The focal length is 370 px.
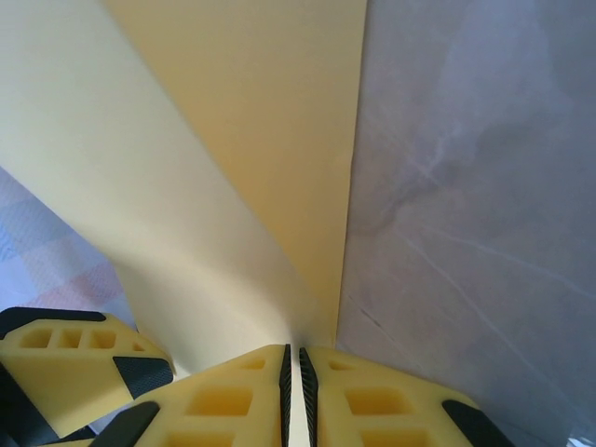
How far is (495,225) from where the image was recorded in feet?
0.167

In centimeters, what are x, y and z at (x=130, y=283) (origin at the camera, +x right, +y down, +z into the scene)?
(-6.9, 2.5, 15.4)

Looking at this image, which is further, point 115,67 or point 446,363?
point 115,67

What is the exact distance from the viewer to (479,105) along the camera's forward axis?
4.6 cm

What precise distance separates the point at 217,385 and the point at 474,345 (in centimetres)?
4.7

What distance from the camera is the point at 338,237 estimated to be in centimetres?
6.9

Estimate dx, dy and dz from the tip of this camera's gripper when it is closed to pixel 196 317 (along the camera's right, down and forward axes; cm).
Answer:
(-3.4, -0.4, 3.1)

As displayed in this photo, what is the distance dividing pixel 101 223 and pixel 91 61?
70mm

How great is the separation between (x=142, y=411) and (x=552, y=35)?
0.252ft

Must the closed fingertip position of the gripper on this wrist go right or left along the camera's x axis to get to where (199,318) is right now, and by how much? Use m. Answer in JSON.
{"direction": "left", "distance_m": 0.033}

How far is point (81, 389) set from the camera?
5.80 inches

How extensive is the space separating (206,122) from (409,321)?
0.058m

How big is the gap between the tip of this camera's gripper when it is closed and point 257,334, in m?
0.017

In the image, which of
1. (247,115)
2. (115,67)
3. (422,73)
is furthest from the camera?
(115,67)

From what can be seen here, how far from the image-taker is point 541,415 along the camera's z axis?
59 millimetres

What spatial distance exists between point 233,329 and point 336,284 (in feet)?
0.162

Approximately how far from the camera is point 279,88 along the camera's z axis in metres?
0.063

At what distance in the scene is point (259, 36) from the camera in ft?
0.200

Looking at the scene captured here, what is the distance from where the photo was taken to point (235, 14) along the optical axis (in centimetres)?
6.2

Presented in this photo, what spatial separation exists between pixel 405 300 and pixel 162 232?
0.262ft

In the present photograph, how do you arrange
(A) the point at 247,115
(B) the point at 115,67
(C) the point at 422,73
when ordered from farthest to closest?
(B) the point at 115,67 → (A) the point at 247,115 → (C) the point at 422,73

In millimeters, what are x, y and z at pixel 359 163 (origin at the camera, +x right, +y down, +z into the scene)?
(11, -10, 60)

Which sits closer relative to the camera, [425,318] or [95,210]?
[425,318]

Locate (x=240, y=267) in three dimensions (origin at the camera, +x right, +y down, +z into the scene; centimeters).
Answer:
(-1.4, 1.1, 9.4)

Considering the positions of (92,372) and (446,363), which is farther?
(92,372)

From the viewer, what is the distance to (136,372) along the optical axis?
15.1 cm

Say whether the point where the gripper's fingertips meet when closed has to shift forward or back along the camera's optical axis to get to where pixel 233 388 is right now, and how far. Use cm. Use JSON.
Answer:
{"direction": "back", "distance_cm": 2.4}
